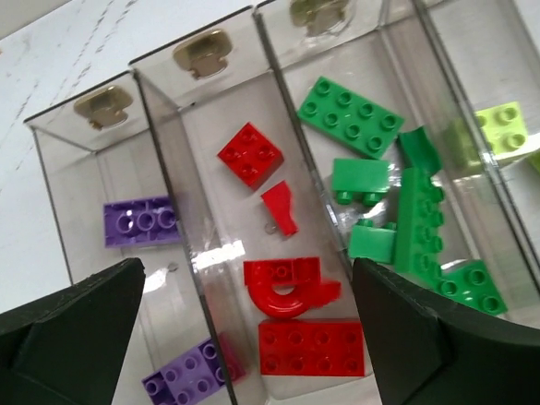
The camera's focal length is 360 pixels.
Suppose a robot drags the green brick at x=419, y=244 a little to the left. Relative to the image, is that away from the centre or toward the centre?

toward the centre

If this picture were rotated 180 degrees, would the small green lego at x=340, y=113 end up to the left or right of the tiny red brick at x=251, y=156?

left

When the tiny red brick at x=251, y=156 is pulled away from the small green lego at x=340, y=113, which side of the tiny red brick at x=251, y=156 goes first, left or right?

left

Would 'it's to the right of the green brick at x=419, y=244' be a correct hint for locating the purple brick at x=142, y=221 in this photo?

no

Suppose the purple brick at x=142, y=221 were carried across to the other side of the gripper. Would the gripper then be to the right of it, as the camera sees it?

no

